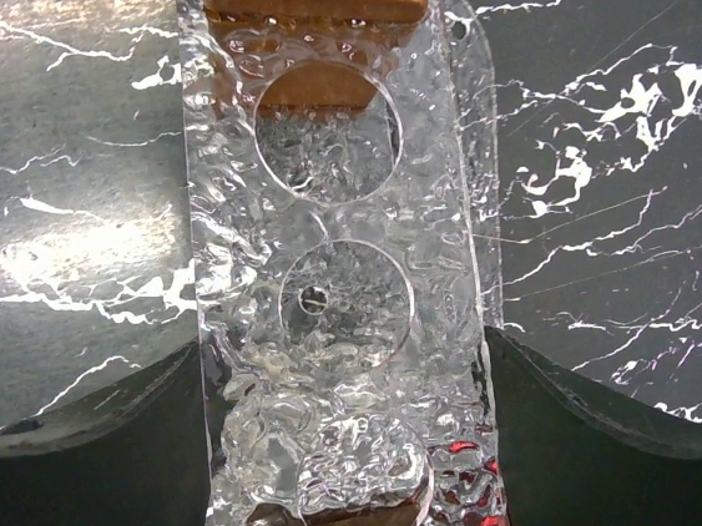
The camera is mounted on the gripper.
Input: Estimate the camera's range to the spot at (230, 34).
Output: The camera is 0.128 m from the spot at (230, 34).
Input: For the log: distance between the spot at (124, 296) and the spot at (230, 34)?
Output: 0.145 m
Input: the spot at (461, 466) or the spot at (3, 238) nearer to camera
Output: The spot at (461, 466), it seems.
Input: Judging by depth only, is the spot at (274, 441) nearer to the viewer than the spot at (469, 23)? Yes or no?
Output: yes
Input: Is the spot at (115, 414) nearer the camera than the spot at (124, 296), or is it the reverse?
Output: The spot at (115, 414), it seems.
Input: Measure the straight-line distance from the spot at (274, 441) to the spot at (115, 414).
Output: It comes to 0.053 m.
